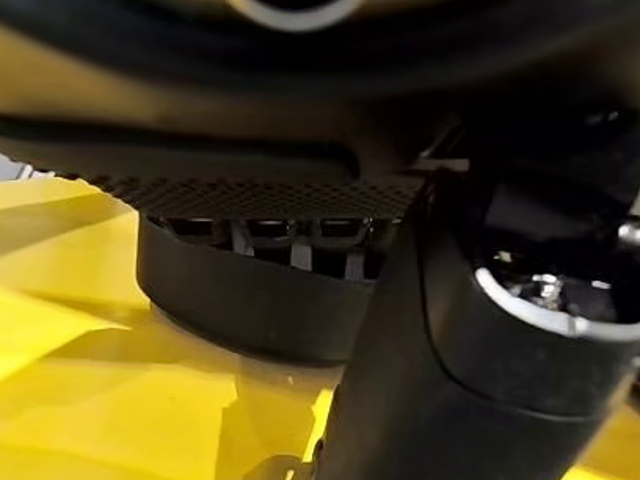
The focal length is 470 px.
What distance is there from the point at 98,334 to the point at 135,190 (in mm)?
108

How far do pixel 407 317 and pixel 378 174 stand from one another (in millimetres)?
21

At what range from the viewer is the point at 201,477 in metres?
0.11

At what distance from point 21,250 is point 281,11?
0.22m

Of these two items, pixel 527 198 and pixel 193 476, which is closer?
pixel 527 198

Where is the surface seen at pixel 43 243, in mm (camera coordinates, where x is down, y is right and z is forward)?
(2, -136, 234)

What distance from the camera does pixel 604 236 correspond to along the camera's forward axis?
0.181ft

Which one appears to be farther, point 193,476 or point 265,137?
point 193,476

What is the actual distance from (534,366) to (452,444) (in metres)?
0.01

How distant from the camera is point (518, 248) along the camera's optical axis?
5.4 centimetres

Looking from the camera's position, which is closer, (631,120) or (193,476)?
(631,120)

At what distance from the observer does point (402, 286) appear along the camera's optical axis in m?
0.06

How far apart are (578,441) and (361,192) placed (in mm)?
45

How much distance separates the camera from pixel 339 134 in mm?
57

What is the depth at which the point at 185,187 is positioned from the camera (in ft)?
0.25

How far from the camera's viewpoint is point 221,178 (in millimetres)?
70

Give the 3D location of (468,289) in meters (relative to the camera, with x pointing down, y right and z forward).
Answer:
(0.005, 0.015, 0.049)

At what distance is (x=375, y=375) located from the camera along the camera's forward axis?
61 mm

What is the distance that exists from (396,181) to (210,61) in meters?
0.03

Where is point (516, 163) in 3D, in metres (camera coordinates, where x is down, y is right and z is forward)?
(-0.008, 0.022, 0.056)

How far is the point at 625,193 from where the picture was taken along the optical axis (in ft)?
0.18
